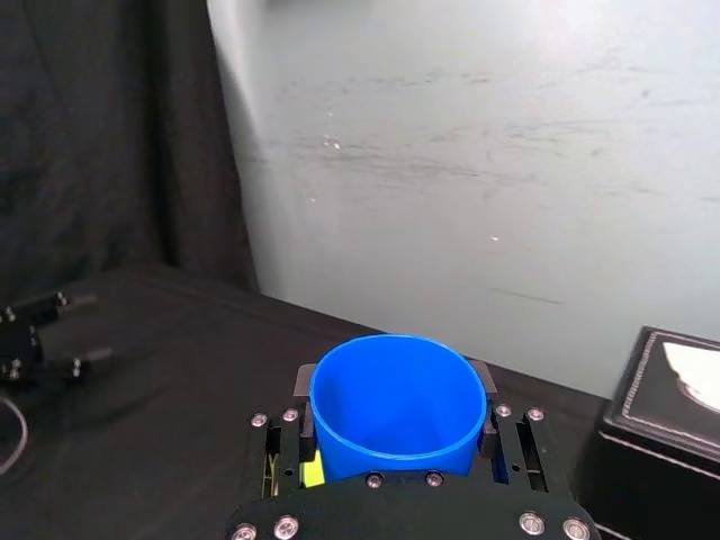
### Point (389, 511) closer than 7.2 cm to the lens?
no

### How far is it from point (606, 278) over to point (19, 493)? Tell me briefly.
Looks like 69.1 cm.

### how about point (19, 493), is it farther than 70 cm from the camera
no

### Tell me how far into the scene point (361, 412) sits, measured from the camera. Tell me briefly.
Around 19.2 cm.

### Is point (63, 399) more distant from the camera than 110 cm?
no

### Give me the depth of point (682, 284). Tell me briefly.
About 55.6 cm from the camera.

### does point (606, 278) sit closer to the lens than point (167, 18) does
yes

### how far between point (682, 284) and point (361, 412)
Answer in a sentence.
I'd say 54.6 cm.

